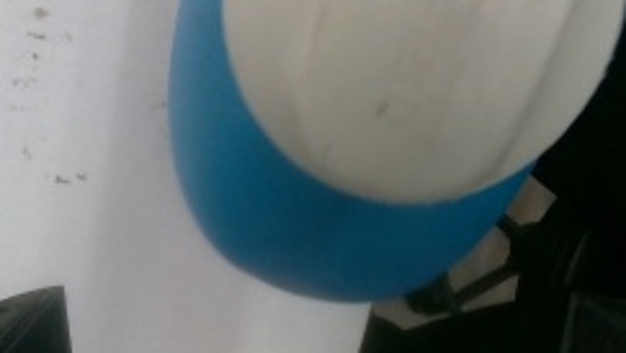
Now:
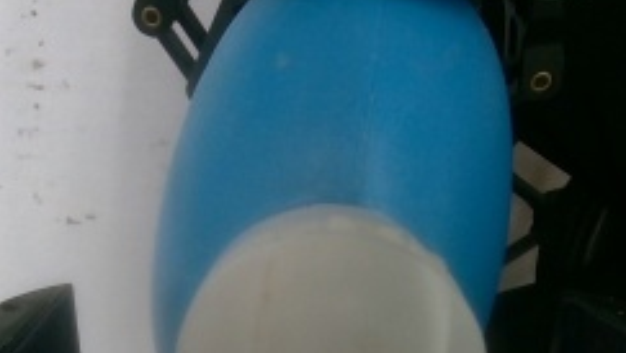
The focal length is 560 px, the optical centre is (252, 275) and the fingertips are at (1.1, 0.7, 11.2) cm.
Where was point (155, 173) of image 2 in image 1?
[154, 136]
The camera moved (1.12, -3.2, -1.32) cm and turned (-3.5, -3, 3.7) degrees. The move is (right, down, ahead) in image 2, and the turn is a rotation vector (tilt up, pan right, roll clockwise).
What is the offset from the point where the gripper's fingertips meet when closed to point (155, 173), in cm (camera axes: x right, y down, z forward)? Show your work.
Same point in image 1: (154, 136)
Lens distortion: small
With the camera's turn undone = (154, 136) rotated by (3.5, 3, -3.7) degrees = (173, 106)
Shift in y = 106 - 173 = -67 px
Pixels from centre = 106 - 275 = -169 px
Depth = (focal length * move down - pixels from centre * move ahead) / shift = (560 * (-3.2) - (-169) * (-1.32)) / (-67) = (-1792 - 223.08) / (-67) = -2015.08 / (-67) = 30.1 cm
Right of the camera = (x - centre x) * depth / focal length = (155 - 252) * 30.1 / 560 = -5.2 cm
Down from the camera = (y - centre y) * depth / focal length = (173 - 275) * 30.1 / 560 = -5.5 cm
Offset = (right, down, depth) - fingertips = (-5.2, -5.5, 30.1) - (1.1, 0.7, 11.2) = (-6.3, -6.2, 18.9) cm
Would the fingertips close on that exact spot? no
